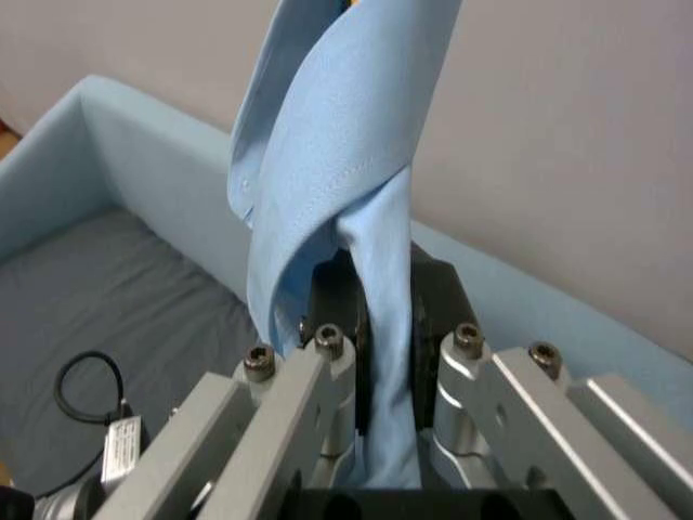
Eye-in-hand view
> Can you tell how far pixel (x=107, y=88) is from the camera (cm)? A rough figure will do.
121 centimetres
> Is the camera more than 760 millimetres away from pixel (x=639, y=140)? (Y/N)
N
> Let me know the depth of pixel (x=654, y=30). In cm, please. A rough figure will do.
45 centimetres
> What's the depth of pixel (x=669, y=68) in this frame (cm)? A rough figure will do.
46 centimetres
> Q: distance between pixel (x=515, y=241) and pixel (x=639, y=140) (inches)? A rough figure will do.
9 inches
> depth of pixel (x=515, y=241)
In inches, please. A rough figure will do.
26 inches
